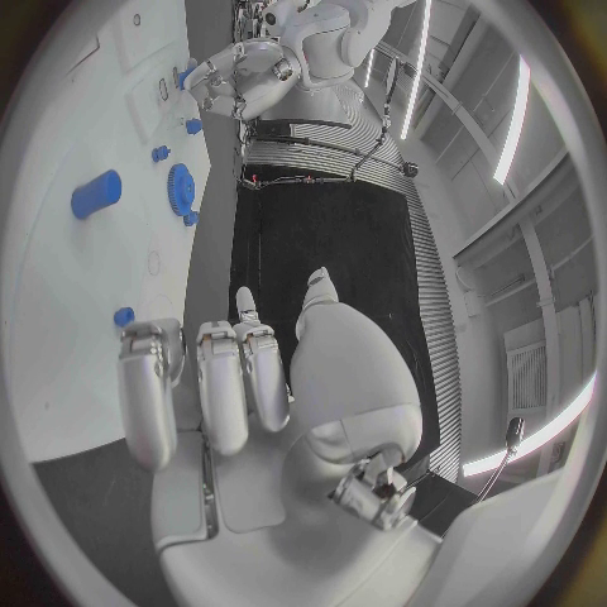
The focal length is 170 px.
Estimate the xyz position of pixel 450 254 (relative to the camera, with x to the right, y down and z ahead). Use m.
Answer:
(1.755, -0.450, 1.473)

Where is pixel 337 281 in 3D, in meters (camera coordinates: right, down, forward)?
(0.231, -0.107, 1.012)

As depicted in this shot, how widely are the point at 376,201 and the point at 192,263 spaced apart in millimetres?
1329

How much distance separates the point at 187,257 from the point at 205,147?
0.198m

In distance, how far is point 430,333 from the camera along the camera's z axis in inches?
45.94

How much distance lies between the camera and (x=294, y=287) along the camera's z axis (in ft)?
3.145

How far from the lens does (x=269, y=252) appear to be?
955 mm

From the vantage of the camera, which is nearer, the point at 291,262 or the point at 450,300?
the point at 291,262

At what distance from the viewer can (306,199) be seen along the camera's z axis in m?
1.040

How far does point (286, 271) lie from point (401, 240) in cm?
95.5

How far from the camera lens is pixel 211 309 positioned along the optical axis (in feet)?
1.289

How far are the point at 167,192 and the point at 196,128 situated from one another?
0.358ft

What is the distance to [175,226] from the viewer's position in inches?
7.83

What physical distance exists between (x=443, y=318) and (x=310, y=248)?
1.338 metres

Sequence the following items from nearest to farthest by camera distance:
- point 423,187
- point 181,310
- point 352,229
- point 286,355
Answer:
point 181,310
point 286,355
point 352,229
point 423,187

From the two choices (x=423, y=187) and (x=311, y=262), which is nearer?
(x=311, y=262)

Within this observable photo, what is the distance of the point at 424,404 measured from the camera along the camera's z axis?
1.020 m

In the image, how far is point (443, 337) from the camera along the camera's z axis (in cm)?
120.4

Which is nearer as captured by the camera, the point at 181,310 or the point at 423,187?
the point at 181,310

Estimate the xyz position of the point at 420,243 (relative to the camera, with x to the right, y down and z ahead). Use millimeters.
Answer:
(1115, -441, 1293)

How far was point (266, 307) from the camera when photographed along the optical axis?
0.911 m

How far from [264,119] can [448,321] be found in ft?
6.126

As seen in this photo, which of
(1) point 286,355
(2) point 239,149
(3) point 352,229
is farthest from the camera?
(3) point 352,229
